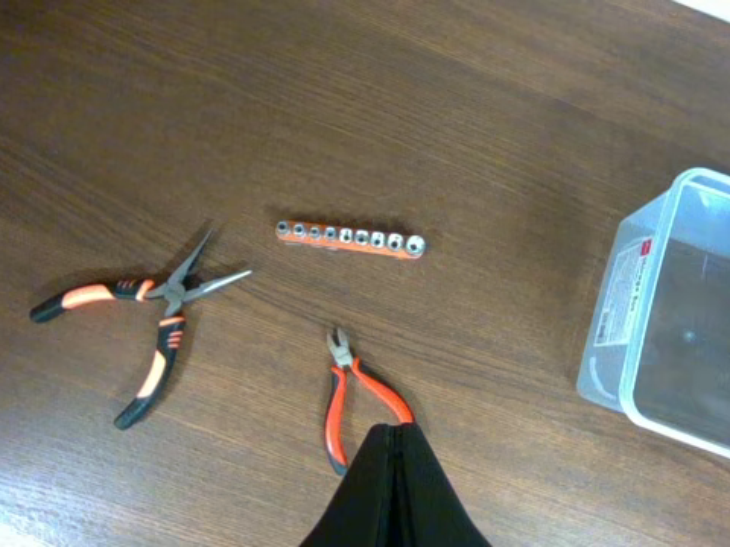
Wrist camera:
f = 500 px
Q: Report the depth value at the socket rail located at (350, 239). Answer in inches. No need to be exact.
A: It's about 16 inches away.
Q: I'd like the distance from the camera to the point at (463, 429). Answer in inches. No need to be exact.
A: Roughly 15 inches from the viewpoint.
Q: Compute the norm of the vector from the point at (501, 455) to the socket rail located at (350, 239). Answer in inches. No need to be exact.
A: 8 inches
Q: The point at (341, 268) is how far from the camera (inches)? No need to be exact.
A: Looks like 16 inches.
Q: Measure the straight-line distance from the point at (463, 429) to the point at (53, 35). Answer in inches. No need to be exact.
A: I'd say 19 inches.
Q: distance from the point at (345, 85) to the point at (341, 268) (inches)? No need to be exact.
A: About 7 inches apart.
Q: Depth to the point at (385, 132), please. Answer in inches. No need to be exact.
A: Roughly 17 inches from the viewpoint.
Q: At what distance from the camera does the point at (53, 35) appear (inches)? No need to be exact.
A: Approximately 18 inches.
